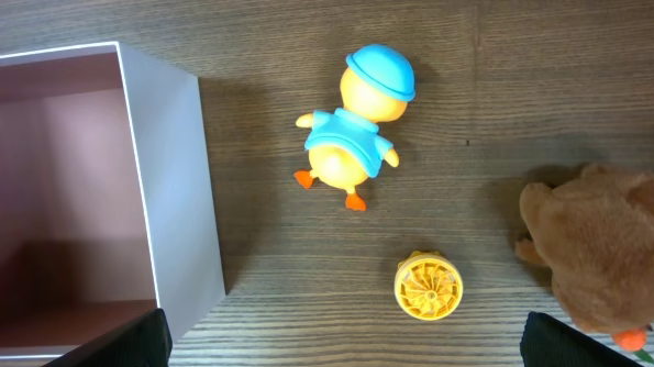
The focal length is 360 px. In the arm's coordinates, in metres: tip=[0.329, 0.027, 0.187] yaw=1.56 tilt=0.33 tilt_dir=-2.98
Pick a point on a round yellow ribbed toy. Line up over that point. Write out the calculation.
Round yellow ribbed toy: at (429, 280)
Going straight down, the gripper lands at: (363, 215)
Offset right in the picture ≈ 0.050 m
Offset up in the picture ≈ -0.044 m
Picture right, in the arm's axes = (cos(yaw), sin(yaw)) = (cos(1.56), sin(1.56)) = (0.011, 1.000)
Picture up, in the arm's axes = (-sin(yaw), cos(yaw)) = (-1.000, 0.011)
Move = offset right × picture right + offset up × picture up = 0.050 × (0.011, 1.000) + (-0.044) × (-1.000, 0.011) = (0.045, 0.050) m
Target = tip + move = (0.329, 0.027) + (0.045, 0.050) = (0.374, 0.077) m
Distance to move = √(0.045² + 0.050²) = 0.067 m
Lined up before the move (within 0.02 m)? 0.067 ≥ 0.02, so no
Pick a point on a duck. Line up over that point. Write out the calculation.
Duck: at (347, 148)
Going straight down, the gripper lands at: (363, 215)
Offset right in the picture ≈ -0.010 m
Offset up in the picture ≈ 0.053 m
Picture right, in the arm's axes = (cos(yaw), sin(yaw)) = (cos(1.56), sin(1.56)) = (0.011, 1.000)
Picture up, in the arm's axes = (-sin(yaw), cos(yaw)) = (-1.000, 0.011)
Move = offset right × picture right + offset up × picture up = -0.010 × (0.011, 1.000) + 0.053 × (-1.000, 0.011) = (-0.053, -0.009) m
Target = tip + move = (0.329, 0.027) + (-0.053, -0.009) = (0.276, 0.018) m
Distance to move = √((-0.053)² + (-0.009)²) = 0.054 m
Lined up before the move (within 0.02 m)? 0.054 ≥ 0.02, so no
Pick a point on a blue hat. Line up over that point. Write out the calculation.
Blue hat: at (379, 65)
Going straight down, the gripper lands at: (363, 215)
Offset right in the picture ≈ 0.011 m
Offset up in the picture ≈ 0.108 m
Picture right, in the arm's axes = (cos(yaw), sin(yaw)) = (cos(1.56), sin(1.56)) = (0.011, 1.000)
Picture up, in the arm's axes = (-sin(yaw), cos(yaw)) = (-1.000, 0.011)
Move = offset right × picture right + offset up × picture up = 0.011 × (0.011, 1.000) + 0.108 × (-1.000, 0.011) = (-0.108, 0.012) m
Target = tip + move = (0.329, 0.027) + (-0.108, 0.012) = (0.221, 0.039) m
Distance to move = √((-0.108)² + 0.012²) = 0.109 m
Lined up before the move (within 0.02 m)? 0.109 ≥ 0.02, so no
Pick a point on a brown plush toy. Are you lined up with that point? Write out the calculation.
Brown plush toy: at (609, 223)
Going straight down, the gripper lands at: (363, 215)
Offset right in the picture ≈ 0.143 m
Offset up in the picture ≈ 0.011 m (as if seen from straight overhead; perspective puts the point's pixel below the landing spot)
Picture right, in the arm's axes = (cos(yaw), sin(yaw)) = (cos(1.56), sin(1.56)) = (0.011, 1.000)
Picture up, in the arm's axes = (-sin(yaw), cos(yaw)) = (-1.000, 0.011)
Move = offset right × picture right + offset up × picture up = 0.143 × (0.011, 1.000) + 0.011 × (-1.000, 0.011) = (-0.009, 0.143) m
Target = tip + move = (0.329, 0.027) + (-0.009, 0.143) = (0.320, 0.170) m
Distance to move = √((-0.009)² + 0.143²) = 0.143 m
Lined up (within 0.02 m)? 0.143 ≥ 0.02, so no
